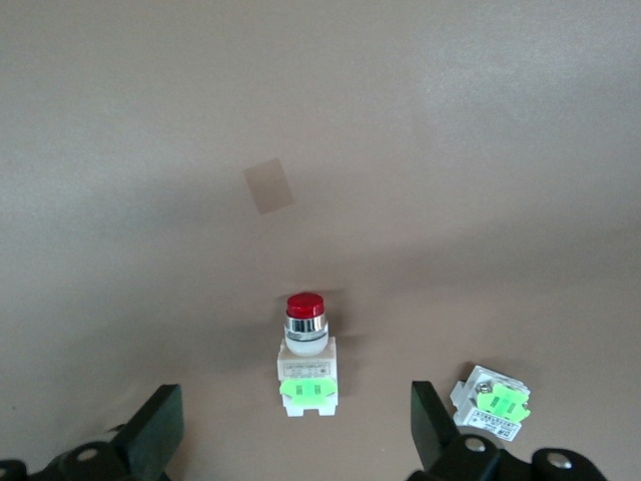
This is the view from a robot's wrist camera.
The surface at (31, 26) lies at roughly 22.0 cm from the camera.
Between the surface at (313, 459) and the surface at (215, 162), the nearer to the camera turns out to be the surface at (215, 162).
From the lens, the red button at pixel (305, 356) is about 24.3 cm away.
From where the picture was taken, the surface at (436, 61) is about 22.2 cm away.
